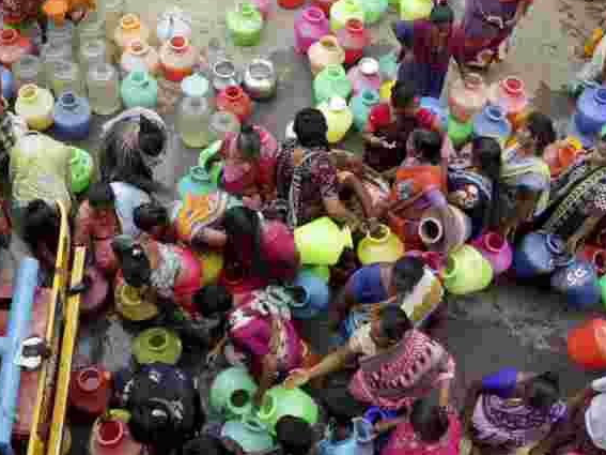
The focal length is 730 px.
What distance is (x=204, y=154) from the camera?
5534 mm

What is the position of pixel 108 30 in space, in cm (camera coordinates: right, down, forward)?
(-200, -202, 744)

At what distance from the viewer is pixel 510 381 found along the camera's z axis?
4.43 m

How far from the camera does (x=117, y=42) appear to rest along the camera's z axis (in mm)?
7023

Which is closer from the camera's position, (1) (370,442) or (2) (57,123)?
(1) (370,442)

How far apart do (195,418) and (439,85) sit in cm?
388

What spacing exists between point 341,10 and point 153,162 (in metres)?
2.88

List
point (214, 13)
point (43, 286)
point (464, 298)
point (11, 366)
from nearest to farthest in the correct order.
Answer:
1. point (11, 366)
2. point (43, 286)
3. point (464, 298)
4. point (214, 13)

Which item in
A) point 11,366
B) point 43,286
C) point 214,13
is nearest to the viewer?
point 11,366

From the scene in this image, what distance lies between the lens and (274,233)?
4.77 m

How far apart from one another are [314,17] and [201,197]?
2.97 meters

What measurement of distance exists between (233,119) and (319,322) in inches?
80.1

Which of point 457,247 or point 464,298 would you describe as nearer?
point 457,247

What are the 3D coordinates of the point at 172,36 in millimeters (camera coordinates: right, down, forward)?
(-1233, -1794, 6844)

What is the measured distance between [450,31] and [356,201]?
1.89 metres

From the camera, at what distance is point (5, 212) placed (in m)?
5.72

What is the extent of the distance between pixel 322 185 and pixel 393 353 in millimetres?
1460

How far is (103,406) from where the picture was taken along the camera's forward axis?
4.76m

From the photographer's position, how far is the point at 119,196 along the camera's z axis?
16.4 feet

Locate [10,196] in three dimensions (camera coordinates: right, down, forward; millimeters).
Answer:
(-2447, -259, 5983)

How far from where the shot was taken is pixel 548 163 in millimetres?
5819

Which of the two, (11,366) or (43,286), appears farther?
(43,286)

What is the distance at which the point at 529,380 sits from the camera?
4.24 m
